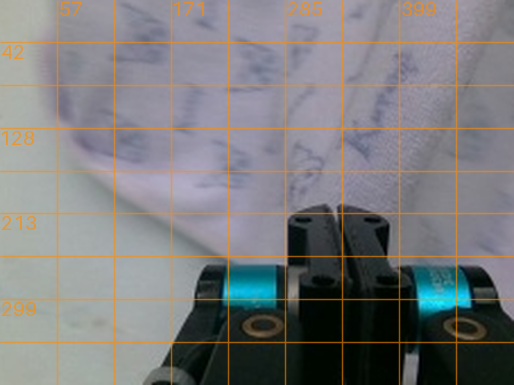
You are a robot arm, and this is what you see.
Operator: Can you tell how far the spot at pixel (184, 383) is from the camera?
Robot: Estimated at 6.6 cm.
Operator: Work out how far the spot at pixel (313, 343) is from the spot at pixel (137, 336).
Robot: My estimate is 18.2 cm.
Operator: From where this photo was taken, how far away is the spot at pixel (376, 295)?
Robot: The camera is 7.8 cm from the spot at pixel (376, 295).
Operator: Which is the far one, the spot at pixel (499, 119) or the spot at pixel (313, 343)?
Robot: The spot at pixel (499, 119), by depth.
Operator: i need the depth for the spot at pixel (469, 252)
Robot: Roughly 21.5 cm from the viewpoint.
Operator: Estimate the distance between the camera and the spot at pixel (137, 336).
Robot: Its depth is about 24.3 cm.
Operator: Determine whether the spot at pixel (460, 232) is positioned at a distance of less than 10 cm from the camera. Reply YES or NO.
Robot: NO.
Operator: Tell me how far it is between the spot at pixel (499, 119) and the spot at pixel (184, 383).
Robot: Roughly 21.0 cm in a straight line.
